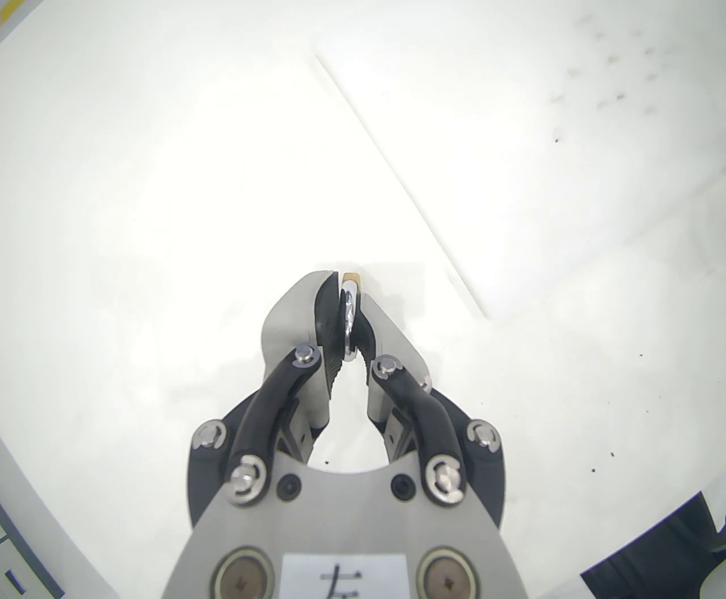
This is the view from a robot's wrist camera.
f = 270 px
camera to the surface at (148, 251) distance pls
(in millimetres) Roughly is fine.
Looking through the camera, the surface at (148, 251) is about 172 millimetres away.

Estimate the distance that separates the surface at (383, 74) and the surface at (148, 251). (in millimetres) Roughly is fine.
From the surface at (383, 74) to the surface at (148, 251) it is 184 millimetres.

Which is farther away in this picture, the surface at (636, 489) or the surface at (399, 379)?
Seen from the camera, of the surface at (636, 489) and the surface at (399, 379) the further one is the surface at (636, 489).

